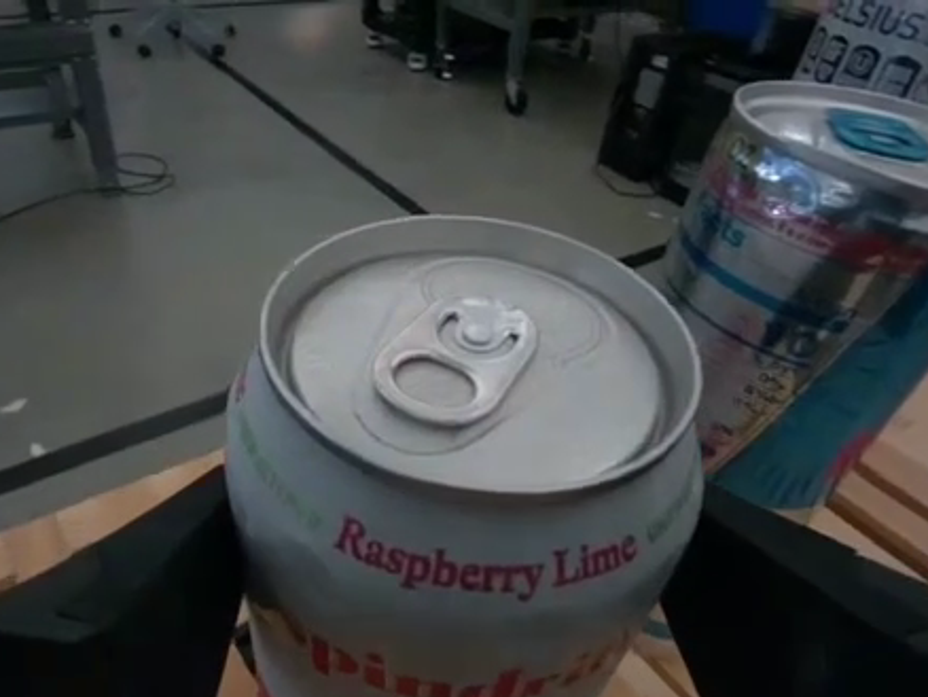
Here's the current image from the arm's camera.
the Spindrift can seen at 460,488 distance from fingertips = 41 millimeters
